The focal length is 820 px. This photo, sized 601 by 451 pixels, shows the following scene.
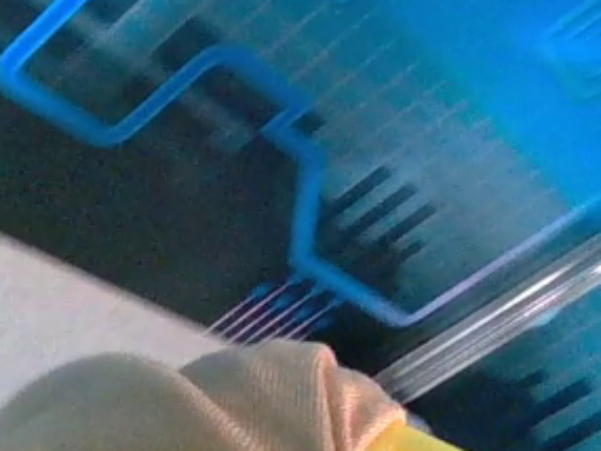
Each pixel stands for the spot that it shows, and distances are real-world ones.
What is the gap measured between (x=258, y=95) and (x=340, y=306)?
0.34 meters

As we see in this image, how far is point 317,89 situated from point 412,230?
23.9 centimetres

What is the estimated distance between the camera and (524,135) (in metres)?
0.83

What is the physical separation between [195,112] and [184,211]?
123 mm

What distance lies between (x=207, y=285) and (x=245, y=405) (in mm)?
816

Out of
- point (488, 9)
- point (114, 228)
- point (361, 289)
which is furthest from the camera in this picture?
point (361, 289)

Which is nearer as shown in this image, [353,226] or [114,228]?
[114,228]

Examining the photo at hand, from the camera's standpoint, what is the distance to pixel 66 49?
25.40 inches

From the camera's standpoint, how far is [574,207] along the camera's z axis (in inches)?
36.55

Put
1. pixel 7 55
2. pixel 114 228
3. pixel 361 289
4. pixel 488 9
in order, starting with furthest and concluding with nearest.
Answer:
pixel 361 289 → pixel 114 228 → pixel 488 9 → pixel 7 55

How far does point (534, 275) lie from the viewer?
100.6cm

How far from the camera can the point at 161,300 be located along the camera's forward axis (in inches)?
35.18

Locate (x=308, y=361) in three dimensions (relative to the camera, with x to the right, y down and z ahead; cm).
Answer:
(0.1, 1.4, 8.8)

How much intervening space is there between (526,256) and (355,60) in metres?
0.40

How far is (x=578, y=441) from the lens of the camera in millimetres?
924

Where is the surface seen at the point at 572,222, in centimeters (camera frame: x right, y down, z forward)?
(31.8, -0.4, 94.7)

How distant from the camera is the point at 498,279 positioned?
39.62 inches

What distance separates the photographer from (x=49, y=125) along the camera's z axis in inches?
27.34

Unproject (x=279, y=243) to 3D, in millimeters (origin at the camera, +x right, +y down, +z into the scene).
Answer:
(-21, 18, 869)

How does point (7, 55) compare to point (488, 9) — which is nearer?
point (7, 55)

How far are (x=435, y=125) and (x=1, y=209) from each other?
411 millimetres

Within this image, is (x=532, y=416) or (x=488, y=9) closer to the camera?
(x=488, y=9)

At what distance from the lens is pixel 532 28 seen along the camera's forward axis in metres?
0.73
